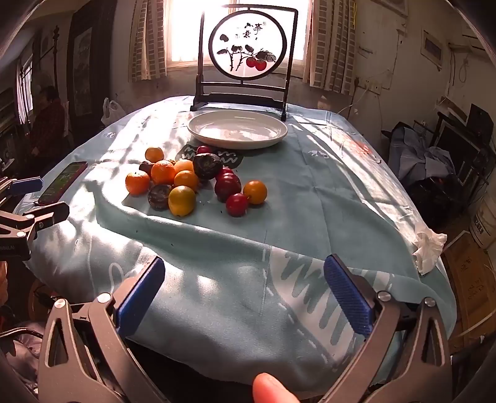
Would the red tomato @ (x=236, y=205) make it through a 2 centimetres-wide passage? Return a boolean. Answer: false
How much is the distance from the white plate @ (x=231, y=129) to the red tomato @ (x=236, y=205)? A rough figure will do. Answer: 32 centimetres
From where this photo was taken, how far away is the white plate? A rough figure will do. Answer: 50 centimetres
